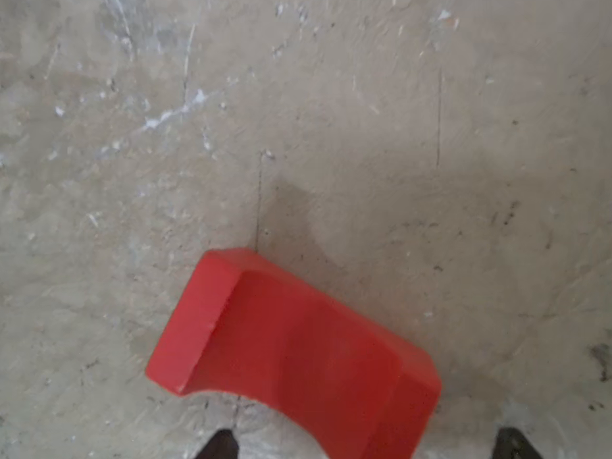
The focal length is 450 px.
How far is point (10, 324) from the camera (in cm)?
13.0
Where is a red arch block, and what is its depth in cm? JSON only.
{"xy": [259, 336], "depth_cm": 10.9}
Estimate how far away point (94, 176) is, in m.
0.13
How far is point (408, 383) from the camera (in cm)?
9.7
